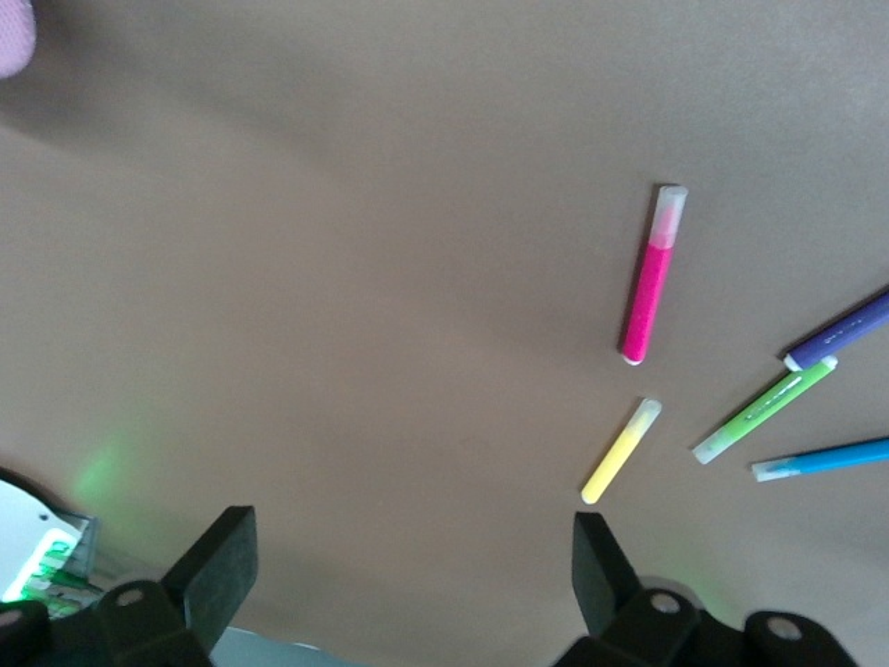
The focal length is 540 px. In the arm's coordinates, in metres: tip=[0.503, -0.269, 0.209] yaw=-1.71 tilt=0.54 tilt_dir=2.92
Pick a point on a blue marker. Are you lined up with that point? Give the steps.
Blue marker: pixel (828, 459)
Going straight down, the gripper lands at: (445, 236)
Offset right in the image ≈ 0.320 m
Offset up in the image ≈ -0.208 m
Image right, in the arm's axes = (cos(yaw), sin(yaw)) = (cos(-1.71), sin(-1.71)) = (-0.139, -0.990)
Image up, in the arm's axes = (-sin(yaw), cos(yaw)) = (0.990, -0.139)
Move = offset right × image right + offset up × image up = 0.320 × (-0.139, -0.990) + (-0.208) × (0.990, -0.139) = (-0.250, -0.288) m
New position = tip + move = (0.503, -0.269) + (-0.250, -0.288) = (0.253, -0.557) m
Distance to move = √((-0.250)² + (-0.288)²) = 0.381 m
Lined up (within 0.02 m)? 0.381 ≥ 0.02, so no
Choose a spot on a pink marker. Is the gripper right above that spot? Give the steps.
Pink marker: pixel (650, 278)
Going straight down, the gripper lands at: (445, 236)
Offset right in the image ≈ 0.131 m
Offset up in the image ≈ -0.026 m
Image right, in the arm's axes = (cos(yaw), sin(yaw)) = (cos(-1.71), sin(-1.71)) = (-0.139, -0.990)
Image up, in the arm's axes = (-sin(yaw), cos(yaw)) = (0.990, -0.139)
Move = offset right × image right + offset up × image up = 0.131 × (-0.139, -0.990) + (-0.026) × (0.990, -0.139) = (-0.044, -0.126) m
New position = tip + move = (0.503, -0.269) + (-0.044, -0.126) = (0.459, -0.395) m
Distance to move = √((-0.044)² + (-0.126)²) = 0.133 m
Lined up (within 0.02 m)? 0.133 ≥ 0.02, so no
